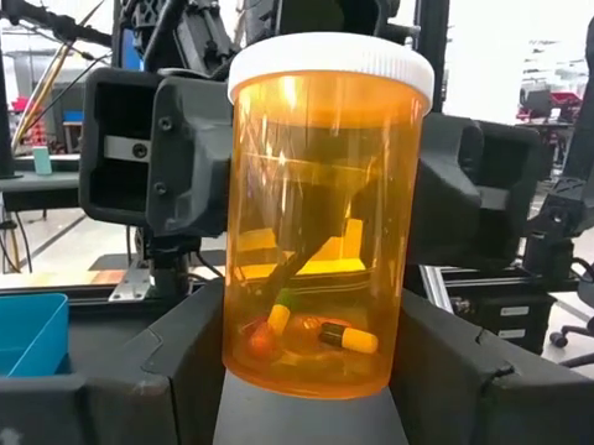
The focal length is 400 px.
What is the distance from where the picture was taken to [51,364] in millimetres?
397

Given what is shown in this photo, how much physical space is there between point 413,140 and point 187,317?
5.8 centimetres

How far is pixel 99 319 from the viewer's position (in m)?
0.521

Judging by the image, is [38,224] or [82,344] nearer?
[82,344]

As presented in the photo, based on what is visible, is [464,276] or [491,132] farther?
[464,276]

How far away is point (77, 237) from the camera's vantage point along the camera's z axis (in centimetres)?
317.9

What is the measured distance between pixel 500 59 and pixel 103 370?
4.234 m

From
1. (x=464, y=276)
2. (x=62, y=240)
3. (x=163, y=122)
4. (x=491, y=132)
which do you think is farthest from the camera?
(x=62, y=240)

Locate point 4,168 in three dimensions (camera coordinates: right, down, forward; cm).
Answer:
(-60.2, -11.1, 77.5)

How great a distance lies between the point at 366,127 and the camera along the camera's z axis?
7.7cm

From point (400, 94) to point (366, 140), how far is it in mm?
11

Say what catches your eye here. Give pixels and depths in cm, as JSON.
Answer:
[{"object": "amber medicine bottle", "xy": [318, 223], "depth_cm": 7.7}]

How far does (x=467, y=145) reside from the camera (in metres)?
0.162

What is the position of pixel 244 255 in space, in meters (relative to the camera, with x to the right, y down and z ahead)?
(-0.011, 0.007, 0.082)

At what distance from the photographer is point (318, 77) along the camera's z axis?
2.94 inches

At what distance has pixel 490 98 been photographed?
145.30 inches

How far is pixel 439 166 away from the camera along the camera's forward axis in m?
0.121

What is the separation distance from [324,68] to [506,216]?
135 mm
